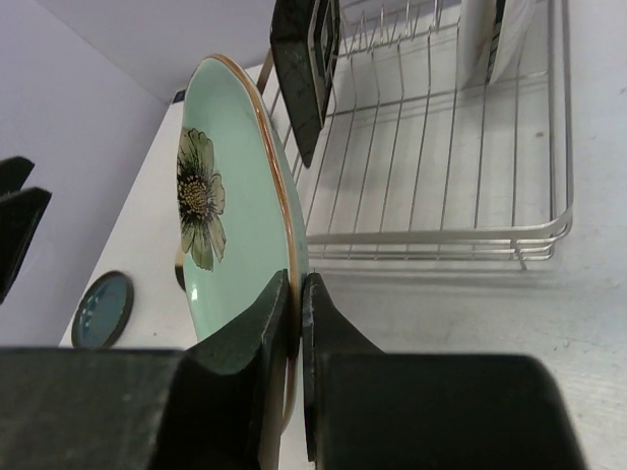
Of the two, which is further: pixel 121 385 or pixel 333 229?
pixel 333 229

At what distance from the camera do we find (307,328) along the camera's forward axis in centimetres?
9.3

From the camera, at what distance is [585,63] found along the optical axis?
1.252 ft

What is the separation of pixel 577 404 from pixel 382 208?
0.245m

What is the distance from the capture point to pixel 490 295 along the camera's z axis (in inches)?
13.36

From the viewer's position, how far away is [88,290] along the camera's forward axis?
674mm

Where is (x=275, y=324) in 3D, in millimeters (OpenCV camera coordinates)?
(-9, 21, 94)

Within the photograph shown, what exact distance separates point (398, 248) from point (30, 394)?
0.391m

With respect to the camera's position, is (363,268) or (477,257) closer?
(477,257)

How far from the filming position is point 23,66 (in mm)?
680

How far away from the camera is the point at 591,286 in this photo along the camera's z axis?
0.302m

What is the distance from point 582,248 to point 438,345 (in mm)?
141

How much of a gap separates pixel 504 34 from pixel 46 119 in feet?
2.445

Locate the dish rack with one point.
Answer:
(437, 236)

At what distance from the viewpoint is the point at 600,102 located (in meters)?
0.358

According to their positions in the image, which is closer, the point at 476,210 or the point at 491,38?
the point at 491,38

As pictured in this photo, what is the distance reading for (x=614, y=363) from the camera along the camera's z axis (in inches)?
10.81

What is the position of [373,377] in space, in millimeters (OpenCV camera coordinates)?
(5, 12, 33)
